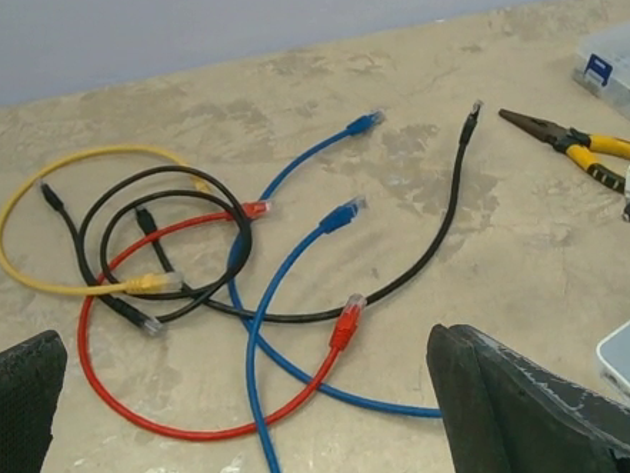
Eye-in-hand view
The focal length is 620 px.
In this photo, of the spot at 102,360 and the spot at 482,363, the one closer to the camera is the spot at 482,363.
In this photo, of the spot at 105,466 and the spot at 363,109, the one closer to the camera is the spot at 105,466.
Looking through the camera, the spot at 595,273 is about 19 inches away.
The actual distance between the spot at 105,466 and the spot at 363,109 is close to 16 inches.
The spot at 362,287 is at a depth of 19 inches.
The z-distance from the camera to the spot at 76,293 is 18 inches.
